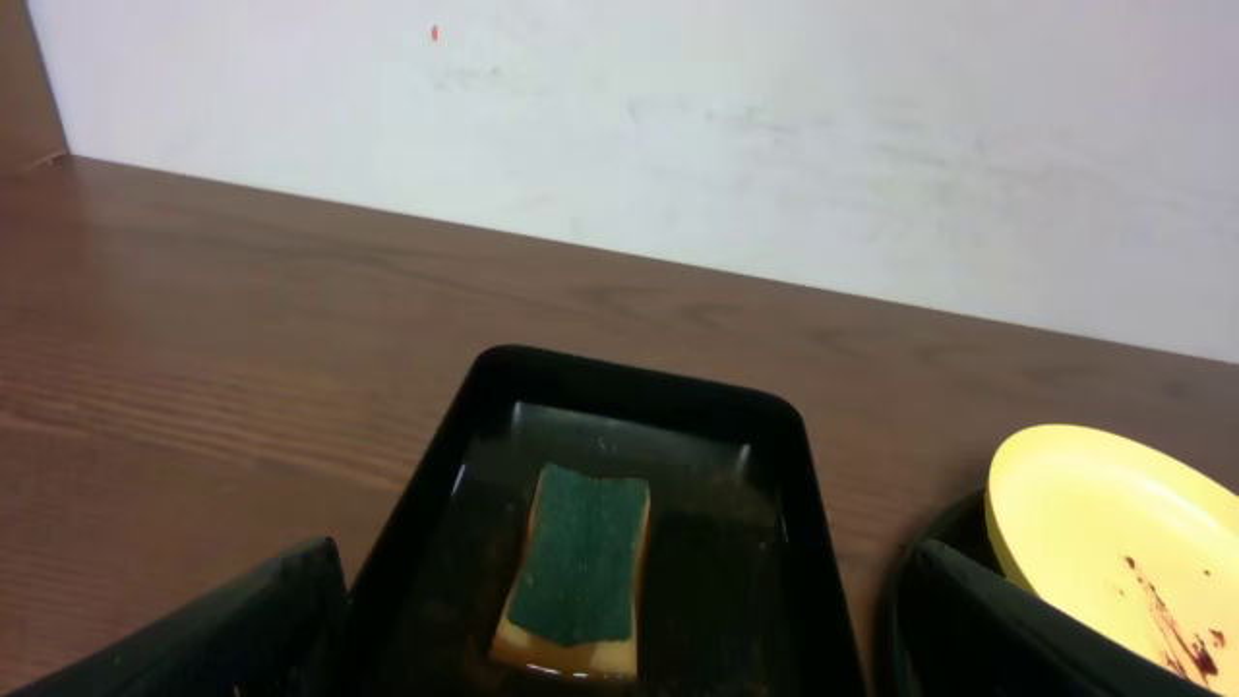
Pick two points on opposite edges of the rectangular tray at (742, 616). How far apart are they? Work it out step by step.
Real span ≈ 19.3 cm
Edges: (390, 520), (825, 520)
Apparent span = 825 - 390 = 435 px
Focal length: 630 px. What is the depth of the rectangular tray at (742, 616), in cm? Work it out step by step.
Distance = focal length · real span / apparent span = 630 · 19.3 / 435 = 28.0 cm
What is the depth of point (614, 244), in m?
0.610
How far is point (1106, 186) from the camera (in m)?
0.553
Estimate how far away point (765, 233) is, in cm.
59.5
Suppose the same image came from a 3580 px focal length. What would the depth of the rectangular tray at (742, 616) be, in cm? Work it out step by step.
Distance = focal length · real span / apparent span = 3580 · 19.3 / 435 = 158.8 cm
